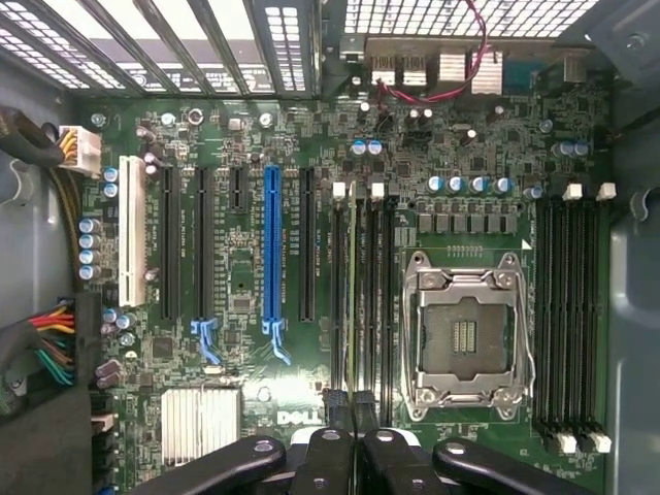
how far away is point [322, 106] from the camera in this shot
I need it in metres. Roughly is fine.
0.24 metres
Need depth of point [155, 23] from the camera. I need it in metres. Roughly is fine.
0.16 metres
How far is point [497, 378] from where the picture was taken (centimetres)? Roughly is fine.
24 centimetres
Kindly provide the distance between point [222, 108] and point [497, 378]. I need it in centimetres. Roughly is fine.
23 centimetres
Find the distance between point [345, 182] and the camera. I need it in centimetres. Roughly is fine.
24 centimetres
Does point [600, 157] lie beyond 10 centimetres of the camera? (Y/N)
Y
